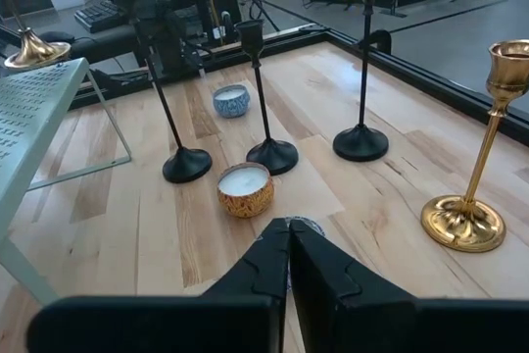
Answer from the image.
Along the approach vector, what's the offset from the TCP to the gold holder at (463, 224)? Something like 14.5 centimetres.
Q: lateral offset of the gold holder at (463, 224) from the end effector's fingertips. Best guess: 16.6 centimetres right.
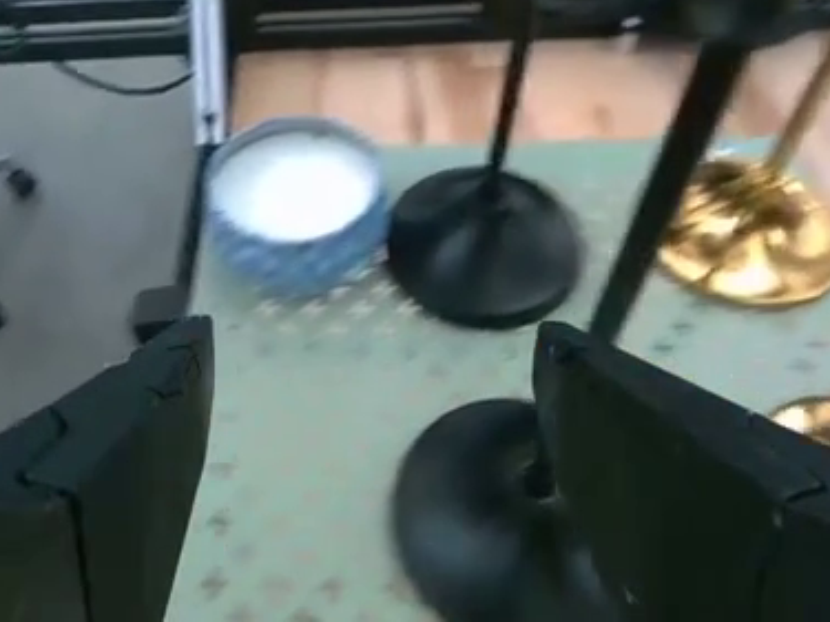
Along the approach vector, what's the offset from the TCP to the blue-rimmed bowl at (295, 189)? Something like 12.9 centimetres.
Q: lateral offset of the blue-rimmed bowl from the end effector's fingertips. Best guess: 1.5 centimetres left.
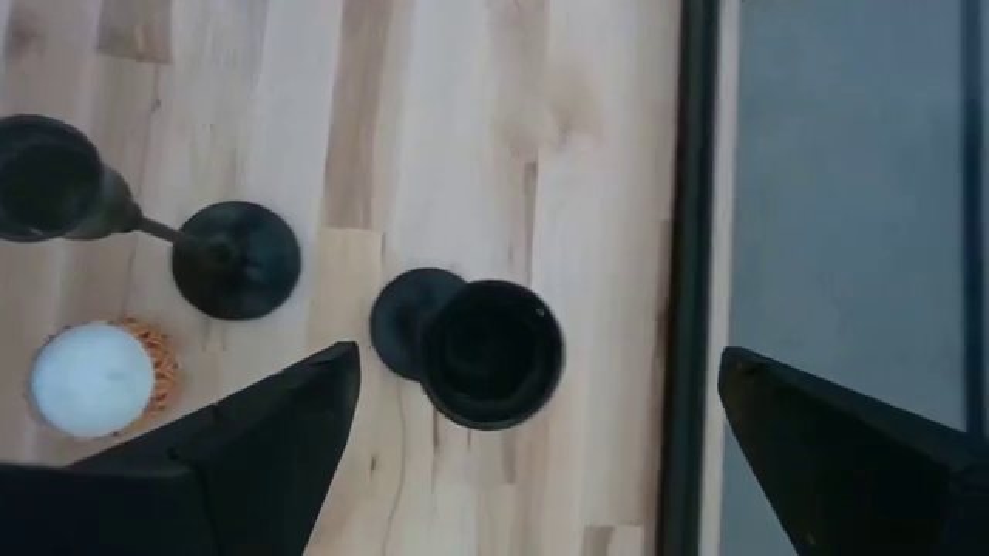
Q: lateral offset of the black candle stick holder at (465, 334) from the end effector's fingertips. Best guess: 1.7 centimetres left.
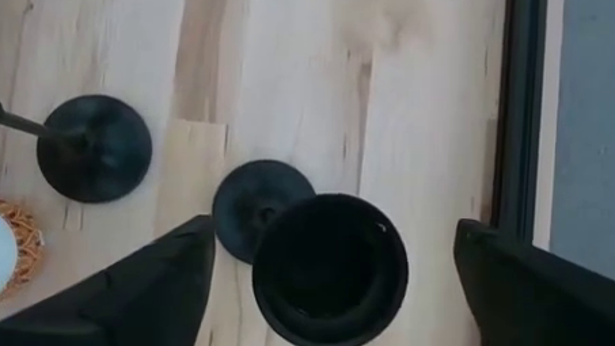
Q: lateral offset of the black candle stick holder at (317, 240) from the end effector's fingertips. Best guess: 0.6 centimetres left.
